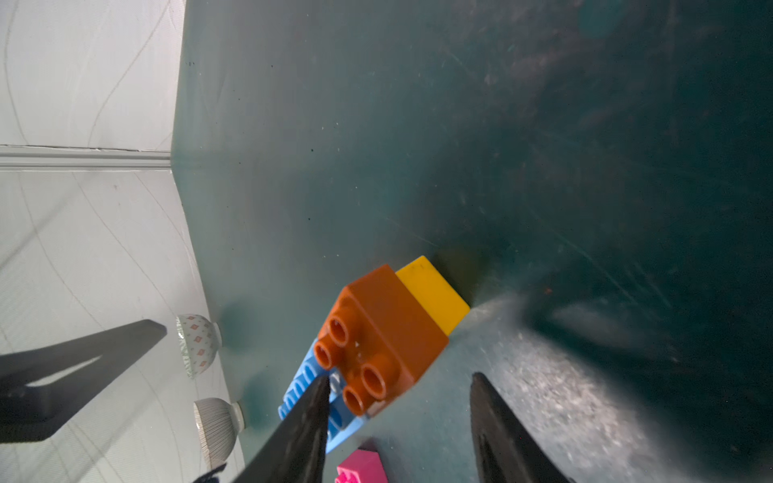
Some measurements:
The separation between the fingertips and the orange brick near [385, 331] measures 28 mm.
